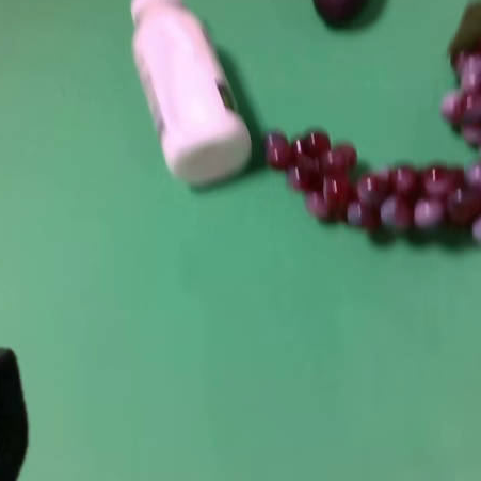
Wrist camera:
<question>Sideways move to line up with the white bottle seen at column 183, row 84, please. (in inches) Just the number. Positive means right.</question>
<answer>-1.9</answer>
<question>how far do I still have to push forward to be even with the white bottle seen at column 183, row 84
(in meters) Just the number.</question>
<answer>0.273</answer>
